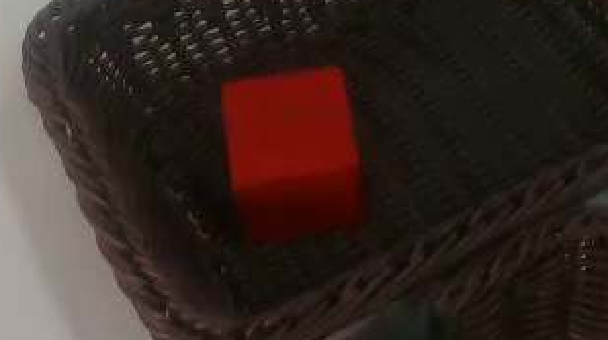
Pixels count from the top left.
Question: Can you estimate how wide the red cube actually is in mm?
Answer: Best guess: 50 mm.

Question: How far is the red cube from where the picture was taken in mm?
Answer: It's 464 mm away.

